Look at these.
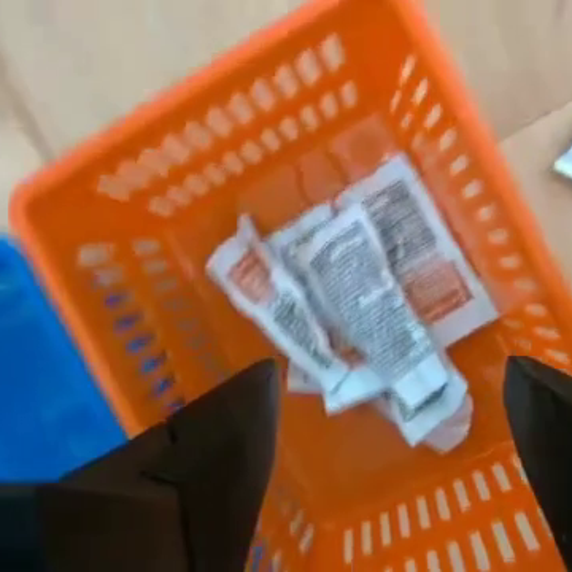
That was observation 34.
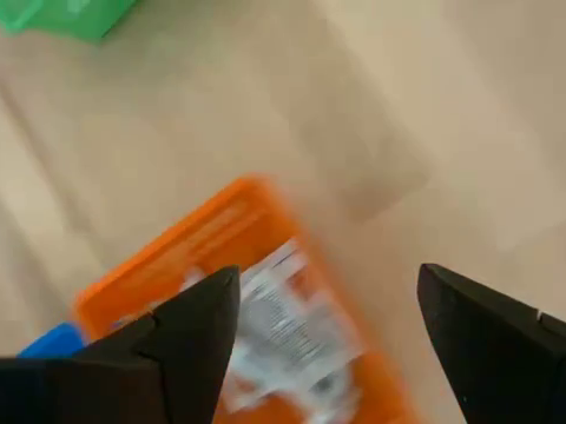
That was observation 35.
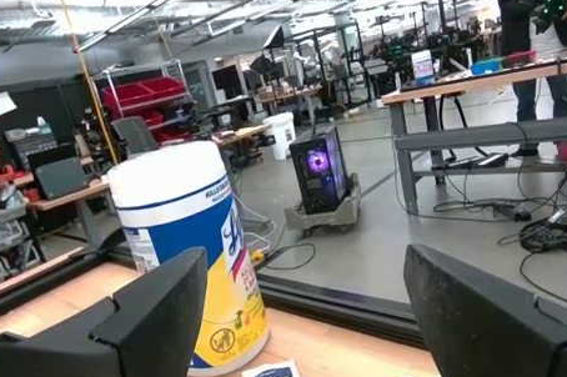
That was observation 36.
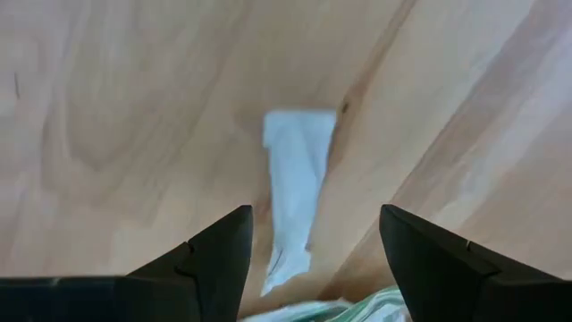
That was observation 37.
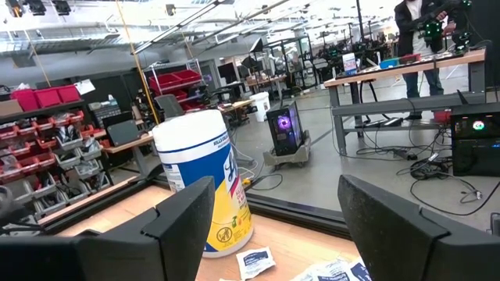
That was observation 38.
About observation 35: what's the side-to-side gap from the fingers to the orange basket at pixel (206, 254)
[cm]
5.7 cm left

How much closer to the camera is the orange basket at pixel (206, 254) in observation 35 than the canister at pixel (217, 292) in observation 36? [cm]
16.2 cm

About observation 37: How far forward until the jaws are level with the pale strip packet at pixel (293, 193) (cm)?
1.4 cm

